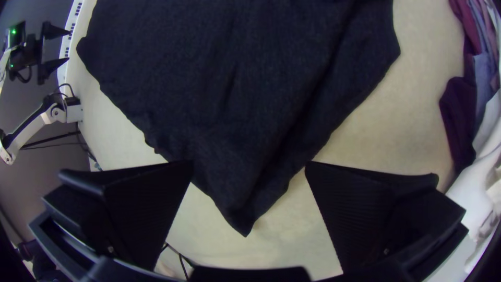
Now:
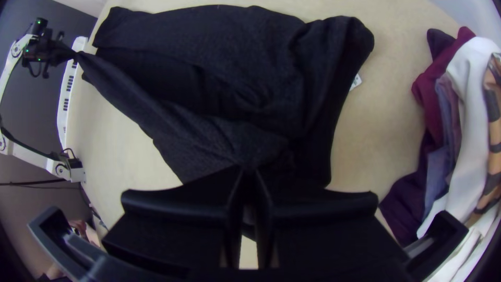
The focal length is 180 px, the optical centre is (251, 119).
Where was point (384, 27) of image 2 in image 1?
out of view
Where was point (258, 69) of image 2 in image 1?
out of view
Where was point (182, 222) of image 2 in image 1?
on the gripper
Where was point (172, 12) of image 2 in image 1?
out of view
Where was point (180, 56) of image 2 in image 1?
out of view
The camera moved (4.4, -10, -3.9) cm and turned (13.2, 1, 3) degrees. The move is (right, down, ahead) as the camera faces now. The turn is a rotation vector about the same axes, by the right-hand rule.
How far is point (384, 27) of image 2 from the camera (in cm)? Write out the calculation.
Same point in image 1: out of view, so can't triangulate
Depth ≈ 15.3 cm
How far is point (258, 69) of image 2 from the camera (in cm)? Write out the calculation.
Same point in image 1: out of view, so can't triangulate
Depth ≈ 17.8 cm
